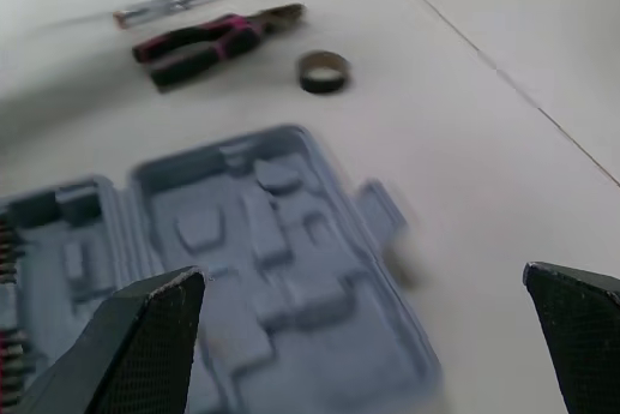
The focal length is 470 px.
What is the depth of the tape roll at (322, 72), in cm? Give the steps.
Actual size ≈ 4.1 cm
Endpoints: (298, 72), (349, 72)
Size in the image = 349 - 298 = 51 px
Distance = focal length * actual size / size in the image = 470 * 4.1 / 51 = 37.8 cm
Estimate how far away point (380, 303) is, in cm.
24.6
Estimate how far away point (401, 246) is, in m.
0.276
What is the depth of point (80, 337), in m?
0.067
